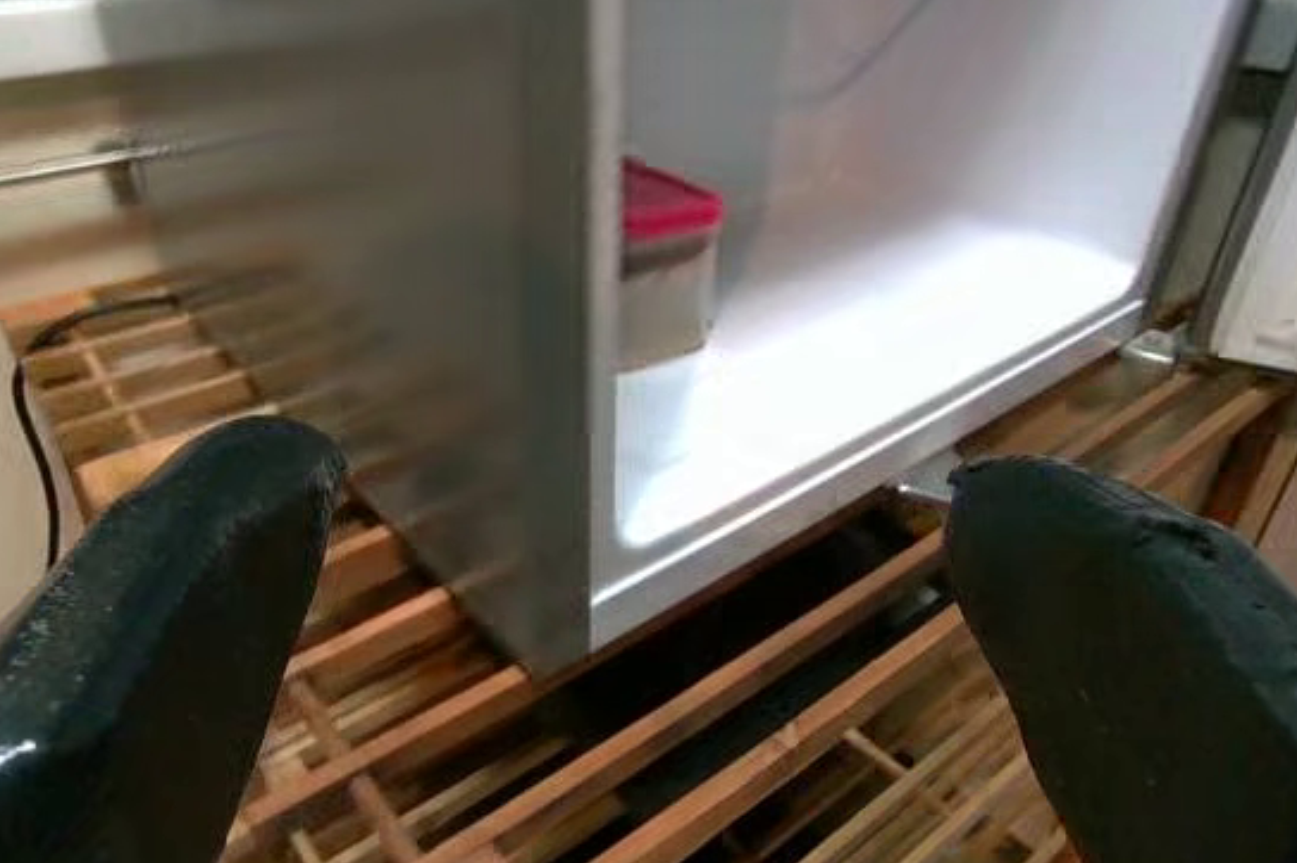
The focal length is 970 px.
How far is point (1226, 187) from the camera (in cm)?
46.8
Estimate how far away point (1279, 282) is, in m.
0.44
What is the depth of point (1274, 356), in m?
0.46
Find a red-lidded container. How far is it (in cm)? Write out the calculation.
Pixel: (673, 218)
Opposite edges: (670, 357), (673, 176)
Size in the image = √((673 − 670)² + (357 − 176)²) = 181 px
Real size ≈ 8.4 cm
Depth = focal length × real size / size in the image = 970 × 8.4 / 181 = 45.0 cm
